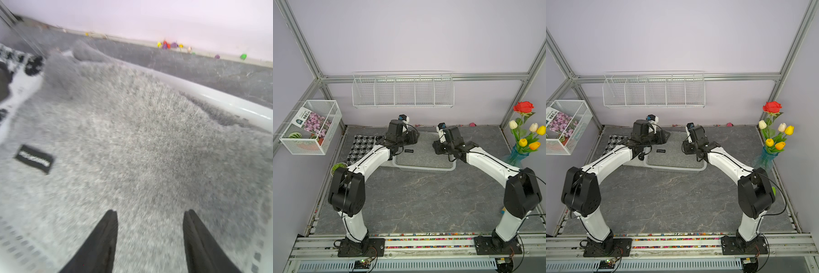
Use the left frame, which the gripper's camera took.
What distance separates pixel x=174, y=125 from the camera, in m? 0.162 m.
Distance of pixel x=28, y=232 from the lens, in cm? 17.5 cm.
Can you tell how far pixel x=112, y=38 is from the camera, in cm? 39.6 cm.
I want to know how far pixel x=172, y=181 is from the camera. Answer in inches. 6.3 in.
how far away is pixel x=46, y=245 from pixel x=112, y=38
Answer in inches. 16.2 in.
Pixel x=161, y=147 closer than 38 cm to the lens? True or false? True.
